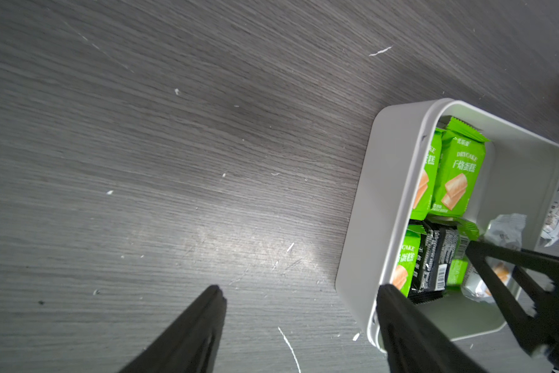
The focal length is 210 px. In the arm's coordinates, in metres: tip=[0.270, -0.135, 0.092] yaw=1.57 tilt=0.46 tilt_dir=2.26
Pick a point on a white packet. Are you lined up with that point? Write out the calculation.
White packet: pixel (505, 228)
Going straight down, the gripper lands at: (258, 230)
Error right in the image ≈ 0.228 m
Error up in the image ≈ -0.013 m
Image right, in the arm's axes = (cos(yaw), sin(yaw)) = (cos(1.57), sin(1.57)) = (0.001, 1.000)
Image up, in the arm's axes = (-sin(yaw), cos(yaw)) = (-1.000, 0.001)
Move = error right · image right + error up · image up = 0.228 · (0.001, 1.000) + (-0.013) · (-1.000, 0.001) = (0.013, 0.228) m
Target = tip + move = (0.270, -0.135) + (0.013, 0.228) = (0.283, 0.093) m
Length of the move = √(0.013² + 0.228²) = 0.228 m
Lined up (within 0.02 m)? 0.228 ≥ 0.02, so no
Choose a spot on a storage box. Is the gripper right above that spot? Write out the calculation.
Storage box: pixel (518, 183)
Going straight down, the gripper lands at: (258, 230)
Error right in the image ≈ 0.274 m
Error up in the image ≈ 0.023 m
Image right, in the arm's axes = (cos(yaw), sin(yaw)) = (cos(1.57), sin(1.57)) = (0.001, 1.000)
Image up, in the arm's axes = (-sin(yaw), cos(yaw)) = (-1.000, 0.001)
Move = error right · image right + error up · image up = 0.274 · (0.001, 1.000) + 0.023 · (-1.000, 0.001) = (-0.023, 0.274) m
Target = tip + move = (0.270, -0.135) + (-0.023, 0.274) = (0.247, 0.139) m
Length of the move = √((-0.023)² + 0.274²) = 0.275 m
Lined up (within 0.02 m)? 0.275 ≥ 0.02, so no
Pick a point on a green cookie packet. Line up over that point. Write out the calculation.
Green cookie packet: pixel (410, 247)
Going straight down, the gripper lands at: (258, 230)
Error right in the image ≈ 0.123 m
Error up in the image ≈ -0.019 m
Image right, in the arm's axes = (cos(yaw), sin(yaw)) = (cos(1.57), sin(1.57)) = (0.001, 1.000)
Image up, in the arm's axes = (-sin(yaw), cos(yaw)) = (-1.000, 0.001)
Move = error right · image right + error up · image up = 0.123 · (0.001, 1.000) + (-0.019) · (-1.000, 0.001) = (0.019, 0.123) m
Target = tip + move = (0.270, -0.135) + (0.019, 0.123) = (0.289, -0.012) m
Length of the move = √(0.019² + 0.123²) = 0.124 m
Already lined up (within 0.02 m)? 0.124 ≥ 0.02, so no
